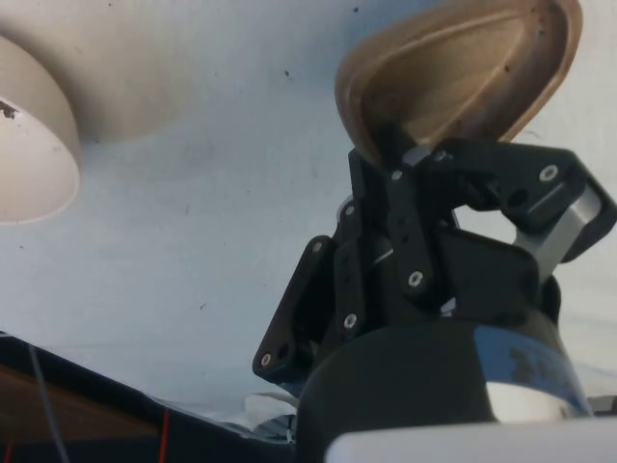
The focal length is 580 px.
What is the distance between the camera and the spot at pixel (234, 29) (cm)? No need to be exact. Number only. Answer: 28
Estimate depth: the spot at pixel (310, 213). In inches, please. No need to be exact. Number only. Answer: 17
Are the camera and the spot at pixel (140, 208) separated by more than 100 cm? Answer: No
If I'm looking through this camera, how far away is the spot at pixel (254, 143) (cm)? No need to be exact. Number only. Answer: 36
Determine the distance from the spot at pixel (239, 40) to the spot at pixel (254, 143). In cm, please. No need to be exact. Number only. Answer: 8
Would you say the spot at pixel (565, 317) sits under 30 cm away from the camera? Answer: No
